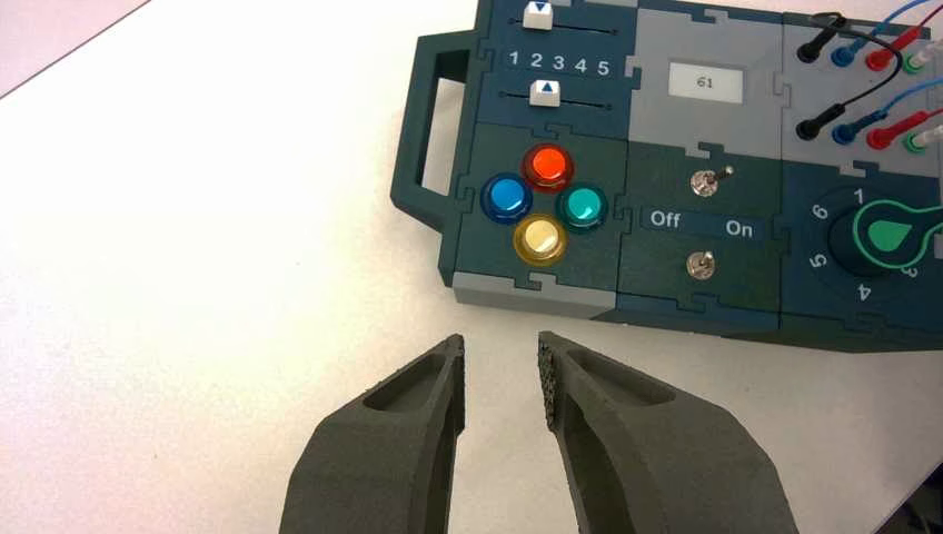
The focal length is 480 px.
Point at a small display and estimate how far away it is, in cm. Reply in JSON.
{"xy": [707, 83], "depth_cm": 32.1}
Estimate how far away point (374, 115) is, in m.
0.405
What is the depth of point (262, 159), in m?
0.399
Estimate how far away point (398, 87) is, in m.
0.410
